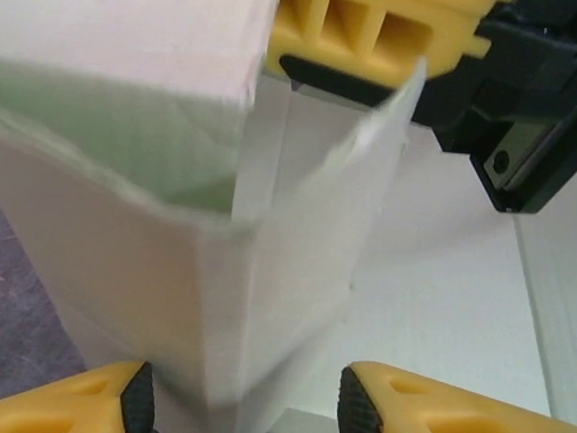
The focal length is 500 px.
<question>What is the depth separation between the spot at (156,82) and the spot at (480,358), the farther of the two?
1. 123 mm 2. 59 mm</question>
<answer>1</answer>
<question>Where along the depth axis is the spot at (162,55), counting from the camera?
1. 98 mm 2. 41 mm 3. 63 mm</question>
<answer>3</answer>
<question>How far does the spot at (383,312) lie from the point of view of this shot?
1. 101 mm 2. 182 mm</question>
<answer>2</answer>
<question>Can you measure the spot at (144,41) to the spot at (162,55)?</question>
<answer>4 mm</answer>
